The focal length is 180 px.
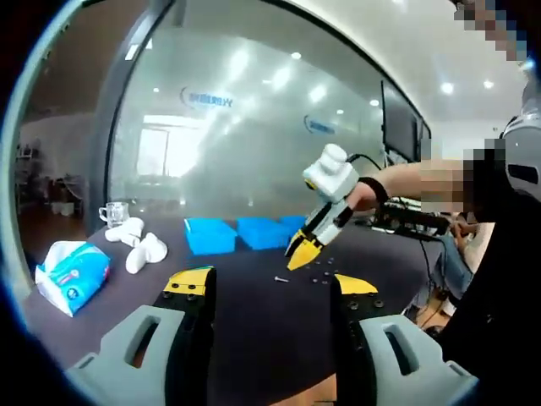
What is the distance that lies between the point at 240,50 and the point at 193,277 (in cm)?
99.0

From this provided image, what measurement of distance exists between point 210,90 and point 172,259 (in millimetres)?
687

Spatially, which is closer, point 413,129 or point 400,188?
point 400,188

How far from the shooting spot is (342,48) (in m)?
1.045

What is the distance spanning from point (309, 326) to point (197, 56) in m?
0.998

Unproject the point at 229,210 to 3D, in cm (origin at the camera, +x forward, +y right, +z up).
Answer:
(77.1, -20.2, -6.2)

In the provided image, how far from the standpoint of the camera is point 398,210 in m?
0.730

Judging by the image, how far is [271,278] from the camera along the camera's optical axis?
315mm

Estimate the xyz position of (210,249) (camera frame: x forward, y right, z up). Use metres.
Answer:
(0.388, -0.153, -0.126)

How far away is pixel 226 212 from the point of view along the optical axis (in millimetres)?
765

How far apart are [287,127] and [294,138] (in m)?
0.068

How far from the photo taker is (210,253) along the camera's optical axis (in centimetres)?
39.0

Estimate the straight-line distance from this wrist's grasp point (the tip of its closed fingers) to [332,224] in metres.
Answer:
0.150

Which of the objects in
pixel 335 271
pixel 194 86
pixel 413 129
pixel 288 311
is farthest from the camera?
pixel 413 129

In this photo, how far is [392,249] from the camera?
480 mm

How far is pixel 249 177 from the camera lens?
0.801 m

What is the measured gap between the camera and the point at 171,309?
0.061 meters

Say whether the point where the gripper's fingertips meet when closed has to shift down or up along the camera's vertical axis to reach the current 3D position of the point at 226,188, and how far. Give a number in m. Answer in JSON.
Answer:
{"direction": "up", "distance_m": 0.084}

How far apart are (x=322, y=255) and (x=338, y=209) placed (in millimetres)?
232

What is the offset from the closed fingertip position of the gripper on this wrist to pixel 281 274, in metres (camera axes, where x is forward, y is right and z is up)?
(0.210, 0.014, -0.106)

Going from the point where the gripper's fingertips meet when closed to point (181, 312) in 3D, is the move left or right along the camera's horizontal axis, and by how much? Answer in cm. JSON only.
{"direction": "left", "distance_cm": 4.0}

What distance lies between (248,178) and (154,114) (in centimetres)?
51.7

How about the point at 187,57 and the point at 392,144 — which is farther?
the point at 392,144

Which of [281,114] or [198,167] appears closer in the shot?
[198,167]

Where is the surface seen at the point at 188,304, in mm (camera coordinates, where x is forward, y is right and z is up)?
(67, -41, -52)

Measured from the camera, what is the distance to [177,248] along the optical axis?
1.279ft

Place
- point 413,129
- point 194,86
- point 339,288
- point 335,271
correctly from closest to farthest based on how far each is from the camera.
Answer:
point 339,288 → point 335,271 → point 194,86 → point 413,129
